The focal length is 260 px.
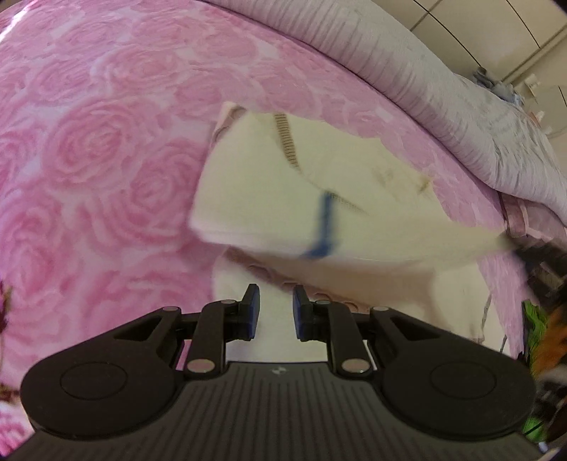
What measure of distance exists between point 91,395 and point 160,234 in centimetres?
18.1

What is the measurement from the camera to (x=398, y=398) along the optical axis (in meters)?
0.048

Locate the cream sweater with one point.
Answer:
[284, 199]

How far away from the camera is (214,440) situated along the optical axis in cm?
3.8

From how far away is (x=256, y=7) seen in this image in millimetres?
379

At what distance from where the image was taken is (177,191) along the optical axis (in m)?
0.231

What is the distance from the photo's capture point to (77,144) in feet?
0.641

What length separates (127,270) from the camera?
0.606 ft

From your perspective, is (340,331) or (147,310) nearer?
(340,331)

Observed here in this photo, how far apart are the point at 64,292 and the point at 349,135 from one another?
1.294 ft

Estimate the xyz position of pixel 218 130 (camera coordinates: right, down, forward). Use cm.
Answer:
(-6.5, -10.7, 26.1)

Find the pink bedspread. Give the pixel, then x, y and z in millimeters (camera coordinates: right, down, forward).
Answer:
(89, 142), at (-190, -89, 202)

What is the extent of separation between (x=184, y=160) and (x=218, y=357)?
0.223 metres

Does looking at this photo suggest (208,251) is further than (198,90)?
No

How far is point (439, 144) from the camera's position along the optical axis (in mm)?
547

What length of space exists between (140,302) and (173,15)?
1.565 ft

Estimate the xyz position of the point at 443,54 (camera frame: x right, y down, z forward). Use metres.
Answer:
(1.072, -1.175, 1.207)

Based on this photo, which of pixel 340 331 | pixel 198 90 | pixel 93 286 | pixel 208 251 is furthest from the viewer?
pixel 198 90

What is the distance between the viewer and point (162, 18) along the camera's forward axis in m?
0.315
